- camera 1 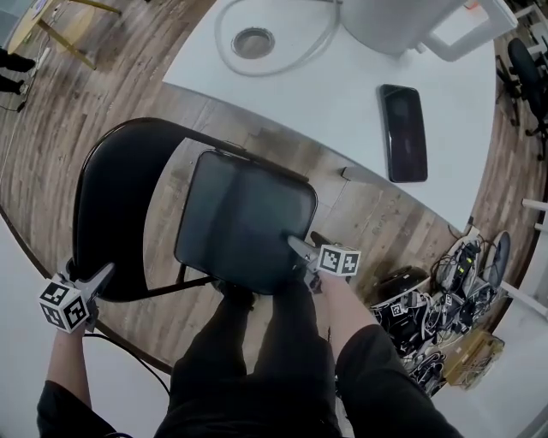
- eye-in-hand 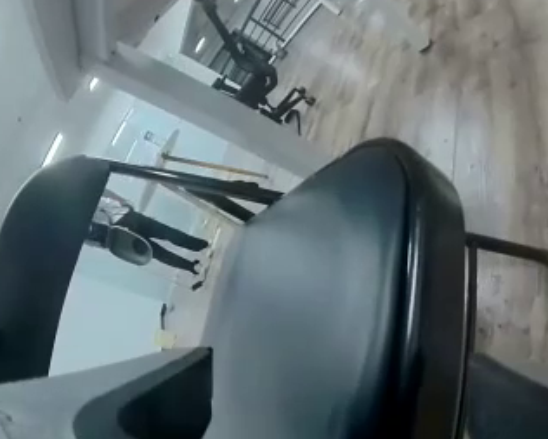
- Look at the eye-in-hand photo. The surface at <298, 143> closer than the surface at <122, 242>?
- yes
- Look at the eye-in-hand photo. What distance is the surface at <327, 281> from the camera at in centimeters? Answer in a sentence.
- The depth is 12 centimetres.
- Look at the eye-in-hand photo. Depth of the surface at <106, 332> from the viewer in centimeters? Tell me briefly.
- Looks like 319 centimetres.
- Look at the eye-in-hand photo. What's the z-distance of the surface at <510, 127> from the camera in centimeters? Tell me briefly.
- About 40 centimetres.
